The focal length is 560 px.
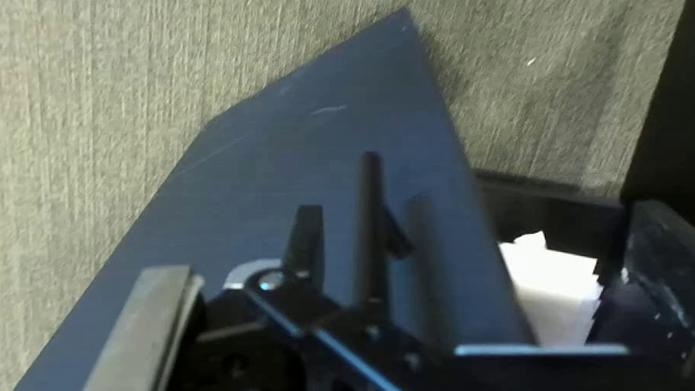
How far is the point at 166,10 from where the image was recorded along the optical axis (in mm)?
805

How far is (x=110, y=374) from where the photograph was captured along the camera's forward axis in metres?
0.093

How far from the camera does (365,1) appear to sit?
0.780 meters

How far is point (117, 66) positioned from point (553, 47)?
0.641 metres

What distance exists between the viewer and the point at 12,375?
3.743 feet

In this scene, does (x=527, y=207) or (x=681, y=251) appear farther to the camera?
(x=527, y=207)

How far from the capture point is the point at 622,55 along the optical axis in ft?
2.584

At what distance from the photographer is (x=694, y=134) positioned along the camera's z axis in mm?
633

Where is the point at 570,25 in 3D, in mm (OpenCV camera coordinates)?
(316, -241, 774)

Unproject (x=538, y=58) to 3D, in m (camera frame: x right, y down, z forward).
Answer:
(0.278, -0.199, 0.797)

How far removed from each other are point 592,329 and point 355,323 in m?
0.819

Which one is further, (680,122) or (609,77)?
(609,77)

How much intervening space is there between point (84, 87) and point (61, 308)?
431 millimetres

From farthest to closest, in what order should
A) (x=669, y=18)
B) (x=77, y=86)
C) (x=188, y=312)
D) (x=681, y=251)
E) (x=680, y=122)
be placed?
(x=77, y=86)
(x=669, y=18)
(x=680, y=122)
(x=681, y=251)
(x=188, y=312)

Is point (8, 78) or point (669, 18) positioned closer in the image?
point (669, 18)

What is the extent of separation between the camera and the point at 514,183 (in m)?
0.868

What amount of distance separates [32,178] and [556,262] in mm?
821

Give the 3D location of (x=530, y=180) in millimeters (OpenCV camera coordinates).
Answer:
(291, -23, 882)

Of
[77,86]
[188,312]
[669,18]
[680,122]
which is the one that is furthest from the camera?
[77,86]

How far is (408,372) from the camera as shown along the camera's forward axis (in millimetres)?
84

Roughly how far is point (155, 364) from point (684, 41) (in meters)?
0.745

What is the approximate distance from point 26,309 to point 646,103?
111.3 cm

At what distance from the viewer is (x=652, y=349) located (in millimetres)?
692
